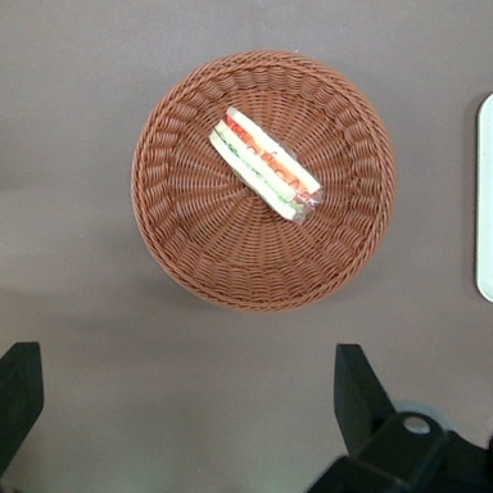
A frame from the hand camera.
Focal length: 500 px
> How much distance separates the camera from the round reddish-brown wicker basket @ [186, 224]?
60.3 centimetres.
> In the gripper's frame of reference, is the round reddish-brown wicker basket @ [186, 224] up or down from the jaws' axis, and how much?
Down 6.0 centimetres.
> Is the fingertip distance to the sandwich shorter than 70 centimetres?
Yes.
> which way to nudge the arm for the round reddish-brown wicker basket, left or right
Left.
